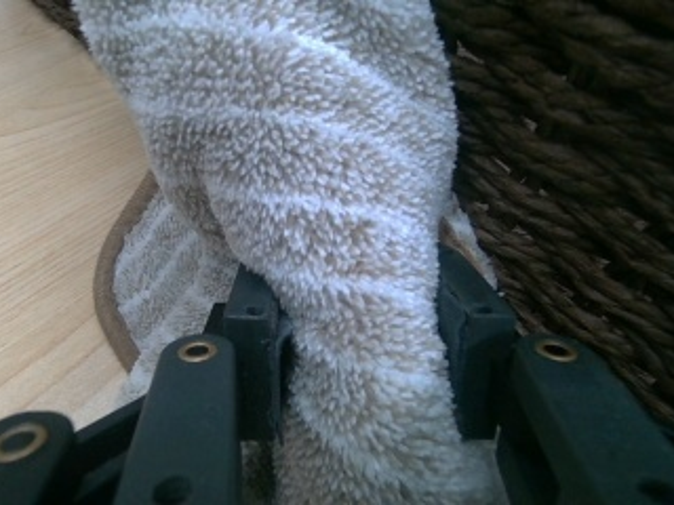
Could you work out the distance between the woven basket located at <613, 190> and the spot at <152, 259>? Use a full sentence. Measured in 3D, the distance from the woven basket located at <613, 190> to the spot at <152, 259> is 123 mm.
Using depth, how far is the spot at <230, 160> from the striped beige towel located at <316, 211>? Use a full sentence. The distance separating the spot at <230, 160> and the striped beige towel located at <316, 211> is roughly 20 mm.
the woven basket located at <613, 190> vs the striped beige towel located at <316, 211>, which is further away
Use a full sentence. From the camera's viewpoint, the farther of the woven basket located at <613, 190> and the striped beige towel located at <316, 211> is the woven basket.
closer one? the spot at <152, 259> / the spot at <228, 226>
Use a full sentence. Depth-wise, of the spot at <152, 259> and the spot at <228, 226>, the nearer is the spot at <228, 226>.
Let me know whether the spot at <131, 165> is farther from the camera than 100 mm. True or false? true
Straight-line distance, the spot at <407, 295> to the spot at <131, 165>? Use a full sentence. From the spot at <407, 295> to the spot at <131, 165> it is 140 mm.
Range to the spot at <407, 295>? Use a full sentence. Measured from the camera, the spot at <407, 295> is 83 mm away.
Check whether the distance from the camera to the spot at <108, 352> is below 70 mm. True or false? false
